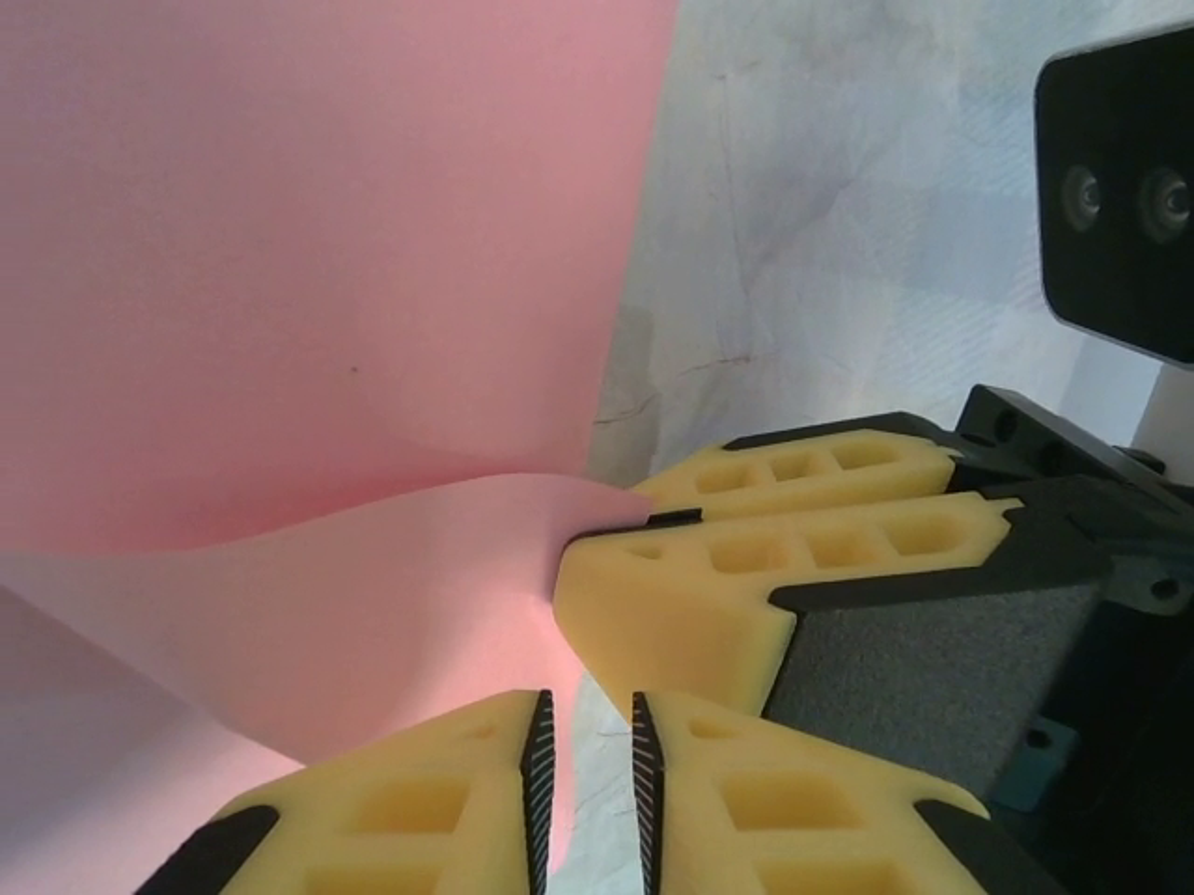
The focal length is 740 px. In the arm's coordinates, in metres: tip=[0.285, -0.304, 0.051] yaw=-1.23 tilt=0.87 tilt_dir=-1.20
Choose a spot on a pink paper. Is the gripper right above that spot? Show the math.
Pink paper: at (318, 241)
Where the gripper would land: (456, 641)
Gap right in the picture ≈ -0.009 m
Gap up in the picture ≈ 0.058 m
Picture right, in the arm's axes = (cos(yaw), sin(yaw)) = (cos(-1.23), sin(-1.23)) = (0.334, -0.942)
Picture up, in the arm's axes = (-sin(yaw), cos(yaw)) = (0.942, 0.334)
Move = gap right × picture right + gap up × picture up = -0.009 × (0.334, -0.942) + 0.058 × (0.942, 0.334) = (0.052, 0.028) m
New position = tip + move = (0.285, -0.304) + (0.052, 0.028) = (0.337, -0.276) m
Length of the move = √(0.052² + 0.028²) = 0.059 m
Lined up (within 0.02 m)? 0.059 ≥ 0.02, so no
